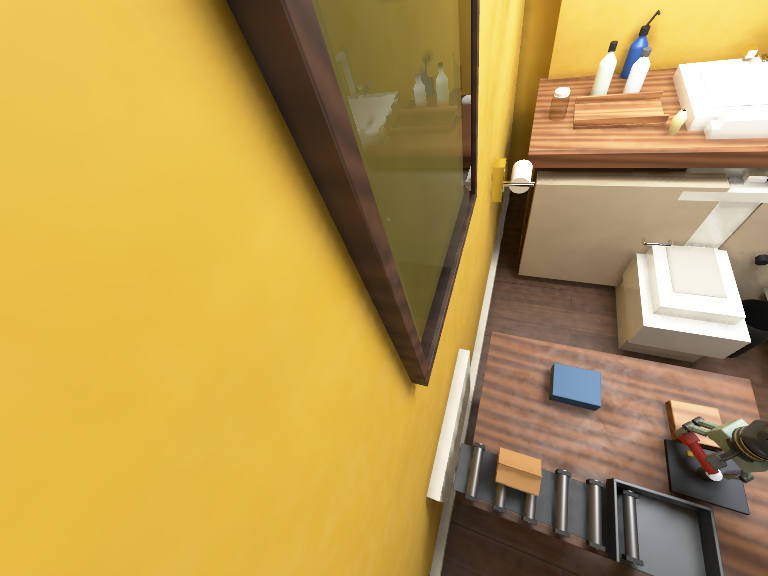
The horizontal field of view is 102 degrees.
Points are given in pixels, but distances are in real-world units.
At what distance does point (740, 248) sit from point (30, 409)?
2.17m

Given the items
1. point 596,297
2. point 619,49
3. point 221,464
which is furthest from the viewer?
point 596,297

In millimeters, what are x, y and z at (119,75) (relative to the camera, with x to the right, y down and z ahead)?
(-87, -70, 102)

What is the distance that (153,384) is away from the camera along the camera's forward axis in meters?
0.13

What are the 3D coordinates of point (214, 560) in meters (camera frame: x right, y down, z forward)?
(-0.094, 0.151, 0.171)

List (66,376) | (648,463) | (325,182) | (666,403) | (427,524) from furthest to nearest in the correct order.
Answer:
1. (427,524)
2. (666,403)
3. (648,463)
4. (325,182)
5. (66,376)

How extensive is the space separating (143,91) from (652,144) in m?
1.69

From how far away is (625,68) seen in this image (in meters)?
1.49

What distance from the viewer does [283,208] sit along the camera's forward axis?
18.1cm

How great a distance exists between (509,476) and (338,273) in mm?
786

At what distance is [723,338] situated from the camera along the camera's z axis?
1299 mm

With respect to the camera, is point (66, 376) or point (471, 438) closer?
point (66, 376)

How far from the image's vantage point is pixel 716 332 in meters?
1.31

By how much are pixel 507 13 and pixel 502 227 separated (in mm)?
1400

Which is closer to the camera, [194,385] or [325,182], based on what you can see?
[194,385]

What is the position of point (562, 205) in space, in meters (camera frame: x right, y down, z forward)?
(0.874, -0.404, 1.515)

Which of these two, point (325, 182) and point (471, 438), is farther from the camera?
point (471, 438)

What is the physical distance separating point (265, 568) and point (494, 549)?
1.59 m

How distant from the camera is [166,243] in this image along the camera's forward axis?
0.404 ft

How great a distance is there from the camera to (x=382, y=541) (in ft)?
1.65

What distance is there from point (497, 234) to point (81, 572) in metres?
2.37

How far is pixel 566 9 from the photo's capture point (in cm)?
143.7

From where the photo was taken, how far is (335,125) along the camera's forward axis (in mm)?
170
